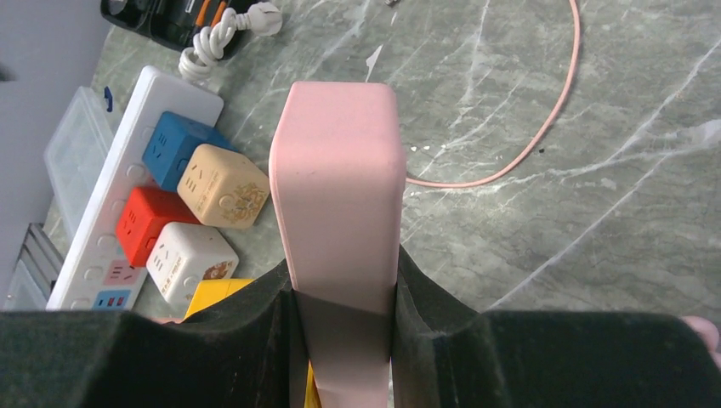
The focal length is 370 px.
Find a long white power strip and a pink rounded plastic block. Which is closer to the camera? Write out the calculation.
Long white power strip: at (98, 212), depth ≈ 36.9 cm
Pink rounded plastic block: at (338, 170), depth ≈ 7.4 cm
Comparison: 7.4 < 36.9
Answer: pink rounded plastic block
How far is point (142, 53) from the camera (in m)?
0.513
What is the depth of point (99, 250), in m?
0.386
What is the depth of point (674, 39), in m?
0.213
